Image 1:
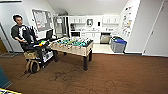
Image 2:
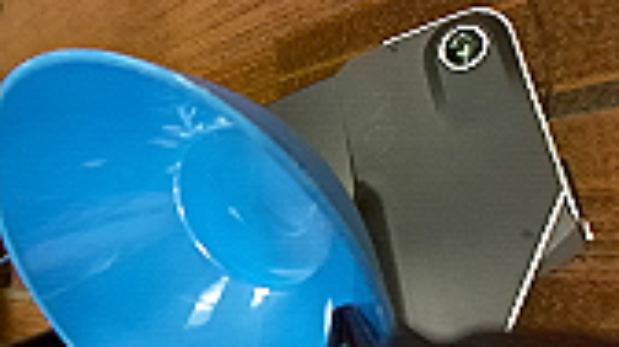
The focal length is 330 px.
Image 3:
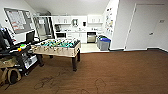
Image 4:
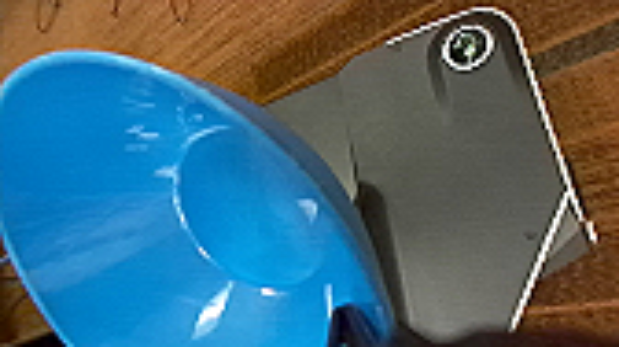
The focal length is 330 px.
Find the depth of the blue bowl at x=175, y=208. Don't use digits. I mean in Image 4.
One hundred eighty-three millimetres
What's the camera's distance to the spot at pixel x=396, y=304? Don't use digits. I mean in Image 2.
Four hundred twenty millimetres
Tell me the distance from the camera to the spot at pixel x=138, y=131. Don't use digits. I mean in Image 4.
One hundred fifty-three millimetres
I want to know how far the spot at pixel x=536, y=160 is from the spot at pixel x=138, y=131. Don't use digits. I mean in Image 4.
Three hundred ninety-one millimetres
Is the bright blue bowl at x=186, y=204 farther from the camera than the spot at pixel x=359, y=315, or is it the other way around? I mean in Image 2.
The bright blue bowl at x=186, y=204
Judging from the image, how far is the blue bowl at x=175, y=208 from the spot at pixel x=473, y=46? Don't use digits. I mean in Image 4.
Three hundred ninety-four millimetres
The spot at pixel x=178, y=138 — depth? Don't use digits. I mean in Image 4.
One hundred sixty-three millimetres
